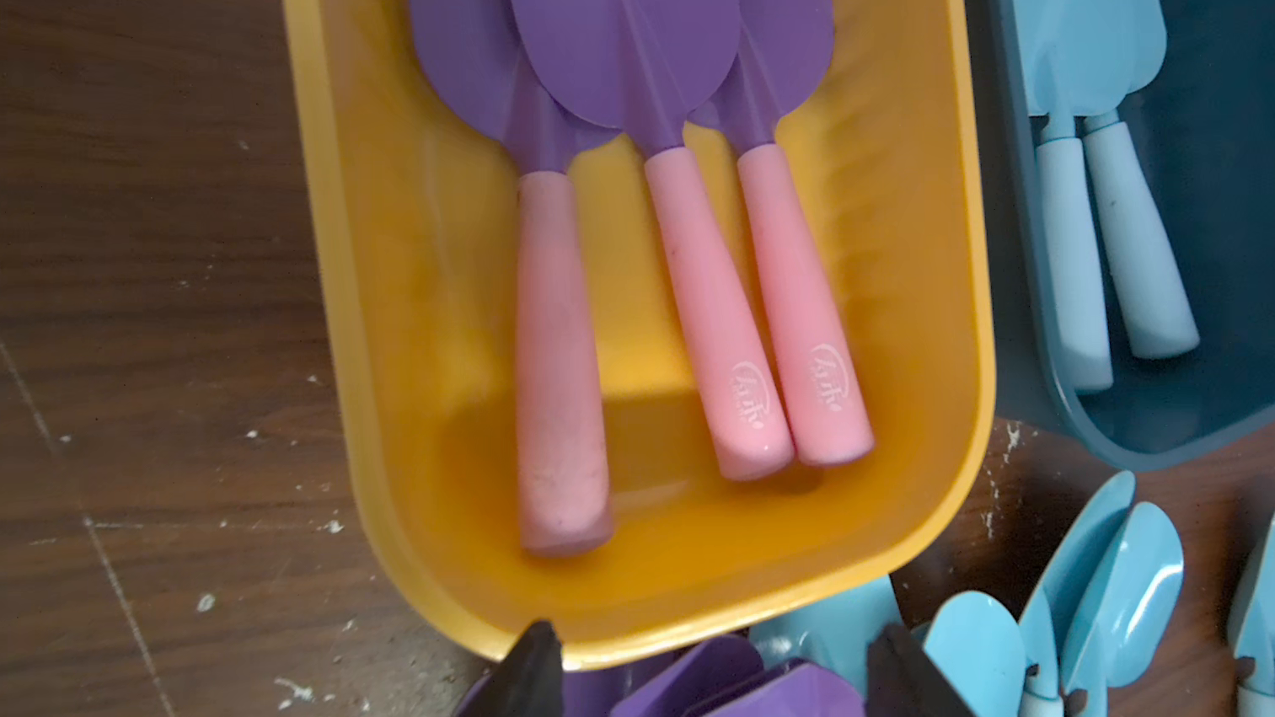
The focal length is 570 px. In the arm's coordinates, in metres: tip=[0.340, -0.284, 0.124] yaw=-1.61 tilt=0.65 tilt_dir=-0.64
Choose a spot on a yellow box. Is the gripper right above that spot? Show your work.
Yellow box: pixel (846, 527)
Where the gripper would land: (614, 504)
Offset right in the picture ≈ 0.063 m
Offset up in the picture ≈ -0.009 m
Picture right, in the arm's axes = (cos(yaw), sin(yaw)) = (cos(-1.61), sin(-1.61)) = (-0.039, -0.999)
Picture up, in the arm's axes = (-sin(yaw), cos(yaw)) = (0.999, -0.039)
Move = offset right * picture right + offset up * picture up = 0.063 * (-0.039, -0.999) + (-0.009) * (0.999, -0.039) = (-0.011, -0.063) m
Goal = tip + move = (0.340, -0.284) + (-0.011, -0.063) = (0.329, -0.347) m
Length of the move = sqrt((-0.011)^2 + (-0.063)^2) = 0.064 m
Lined up (within 0.02 m)? 0.064 >= 0.02, so no
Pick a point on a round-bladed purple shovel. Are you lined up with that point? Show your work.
Round-bladed purple shovel: pixel (784, 49)
Where the gripper would land: (614, 504)
Offset right in the picture ≈ 0.060 m
Offset up in the picture ≈ 0.133 m
Picture right, in the arm's axes = (cos(yaw), sin(yaw)) = (cos(-1.61), sin(-1.61)) = (-0.039, -0.999)
Picture up, in the arm's axes = (-sin(yaw), cos(yaw)) = (0.999, -0.039)
Move = offset right * picture right + offset up * picture up = 0.060 * (-0.039, -0.999) + 0.133 * (0.999, -0.039) = (0.131, -0.065) m
Goal = tip + move = (0.340, -0.284) + (0.131, -0.065) = (0.471, -0.349) m
Length of the move = sqrt(0.131^2 + (-0.065)^2) = 0.146 m
Lined up (within 0.02 m)? 0.146 >= 0.02, so no
